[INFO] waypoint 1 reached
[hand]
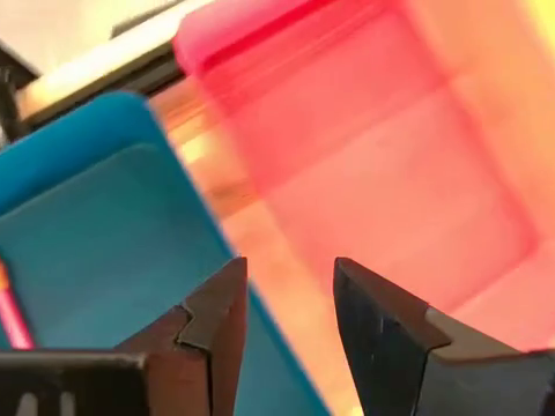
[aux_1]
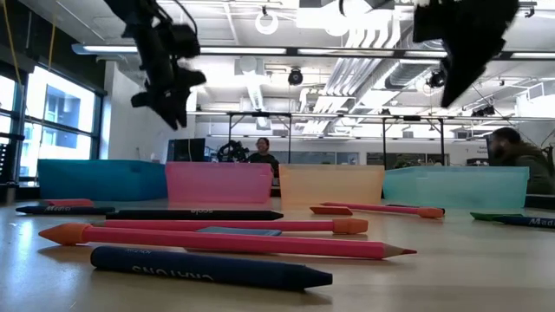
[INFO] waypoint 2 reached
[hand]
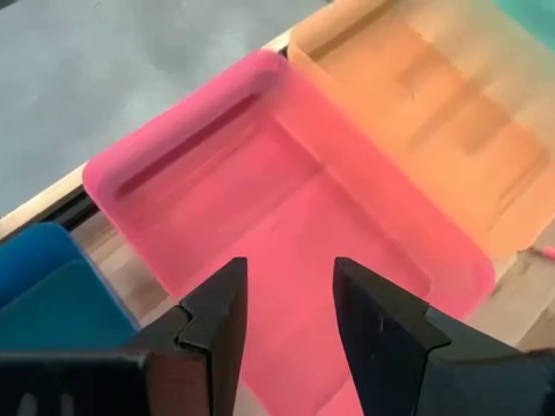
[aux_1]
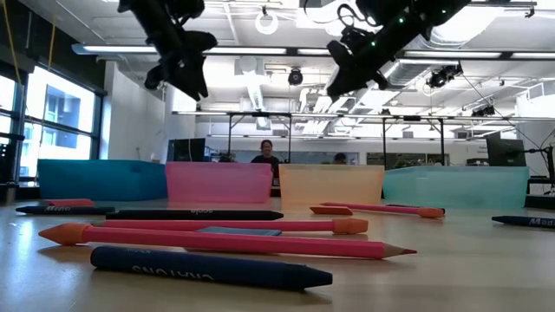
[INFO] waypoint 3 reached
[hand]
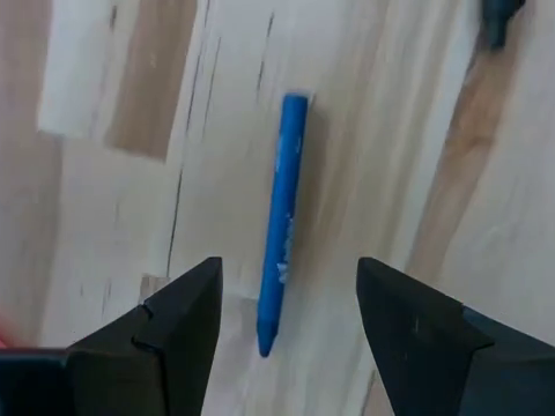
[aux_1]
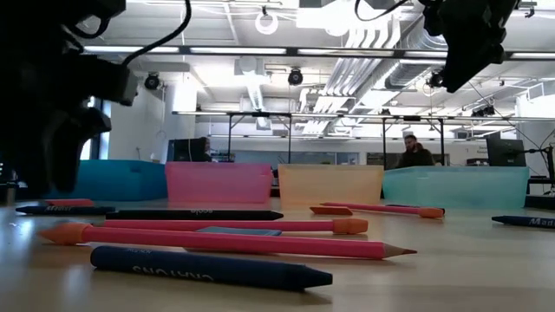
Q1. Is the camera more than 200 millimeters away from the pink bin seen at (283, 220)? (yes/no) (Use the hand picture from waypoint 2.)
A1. yes

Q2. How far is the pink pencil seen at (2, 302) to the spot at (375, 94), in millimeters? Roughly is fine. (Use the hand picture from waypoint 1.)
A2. 282 millimeters

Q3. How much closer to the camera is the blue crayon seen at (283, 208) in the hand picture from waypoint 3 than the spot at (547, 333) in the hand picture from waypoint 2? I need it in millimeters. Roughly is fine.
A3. 205 millimeters

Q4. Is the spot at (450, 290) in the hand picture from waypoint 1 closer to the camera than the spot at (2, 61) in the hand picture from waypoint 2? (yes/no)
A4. yes

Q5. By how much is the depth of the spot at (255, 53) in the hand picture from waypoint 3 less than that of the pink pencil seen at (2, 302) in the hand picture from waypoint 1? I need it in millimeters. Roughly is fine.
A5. 103 millimeters

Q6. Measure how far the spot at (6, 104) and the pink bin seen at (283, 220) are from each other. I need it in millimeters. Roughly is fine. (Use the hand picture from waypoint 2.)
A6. 1399 millimeters

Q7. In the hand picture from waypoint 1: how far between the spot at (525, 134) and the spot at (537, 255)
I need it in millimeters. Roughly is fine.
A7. 93 millimeters

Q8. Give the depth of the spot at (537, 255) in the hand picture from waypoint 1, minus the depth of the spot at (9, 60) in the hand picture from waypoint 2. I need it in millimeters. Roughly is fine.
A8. -1045 millimeters

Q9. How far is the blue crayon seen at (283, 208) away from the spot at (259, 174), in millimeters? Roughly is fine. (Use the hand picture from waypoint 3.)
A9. 15 millimeters

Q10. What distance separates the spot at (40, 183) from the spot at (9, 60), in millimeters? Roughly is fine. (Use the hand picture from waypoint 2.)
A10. 521 millimeters

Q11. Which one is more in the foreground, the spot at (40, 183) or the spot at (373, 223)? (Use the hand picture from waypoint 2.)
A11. the spot at (373, 223)

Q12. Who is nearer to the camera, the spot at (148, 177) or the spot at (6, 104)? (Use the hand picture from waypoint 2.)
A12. the spot at (148, 177)

